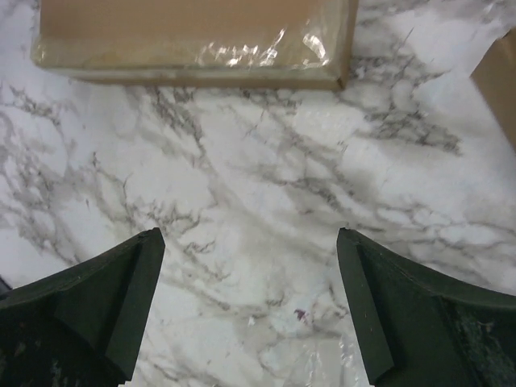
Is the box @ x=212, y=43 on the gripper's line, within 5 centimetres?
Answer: Yes
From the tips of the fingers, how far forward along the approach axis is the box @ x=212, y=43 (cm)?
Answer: 13.5
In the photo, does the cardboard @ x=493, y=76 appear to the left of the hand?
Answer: No
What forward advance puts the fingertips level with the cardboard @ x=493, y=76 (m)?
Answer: 0.086
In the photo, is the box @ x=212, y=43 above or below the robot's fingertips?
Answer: Above
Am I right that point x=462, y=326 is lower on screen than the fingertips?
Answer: Yes
